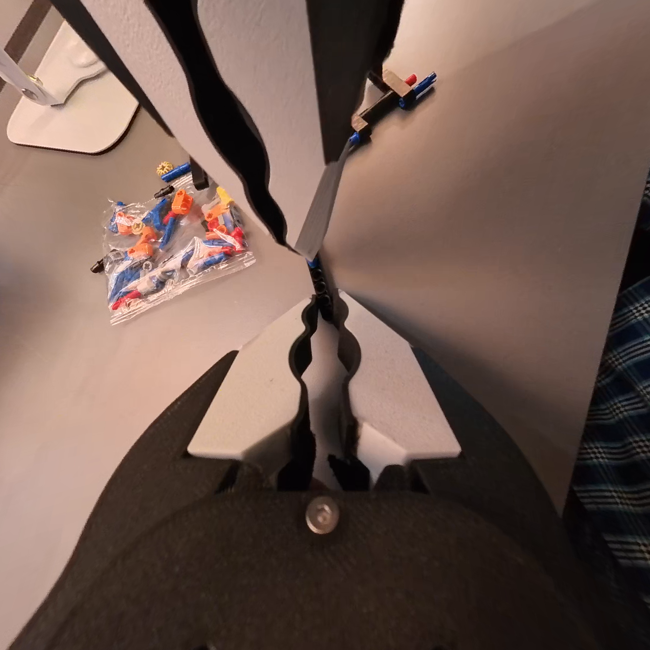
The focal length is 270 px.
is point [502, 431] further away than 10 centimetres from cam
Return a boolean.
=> False
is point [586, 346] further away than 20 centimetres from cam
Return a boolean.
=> False
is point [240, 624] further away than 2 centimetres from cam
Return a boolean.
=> True
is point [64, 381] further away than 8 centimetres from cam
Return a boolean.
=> True
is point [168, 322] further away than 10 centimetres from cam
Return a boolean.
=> True
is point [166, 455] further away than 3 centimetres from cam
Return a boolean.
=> True
